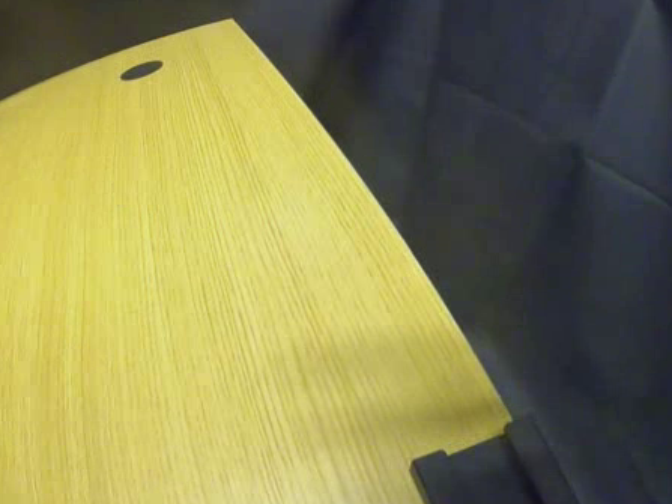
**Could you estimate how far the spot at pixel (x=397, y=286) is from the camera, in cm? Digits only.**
26.5

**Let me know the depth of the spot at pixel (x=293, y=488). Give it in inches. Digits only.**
7.3

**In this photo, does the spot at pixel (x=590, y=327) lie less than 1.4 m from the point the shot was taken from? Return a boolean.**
true

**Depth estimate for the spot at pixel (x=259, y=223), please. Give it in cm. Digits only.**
31.4

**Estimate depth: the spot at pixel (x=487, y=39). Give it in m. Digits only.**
0.624

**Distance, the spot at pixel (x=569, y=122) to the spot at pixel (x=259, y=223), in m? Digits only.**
0.480

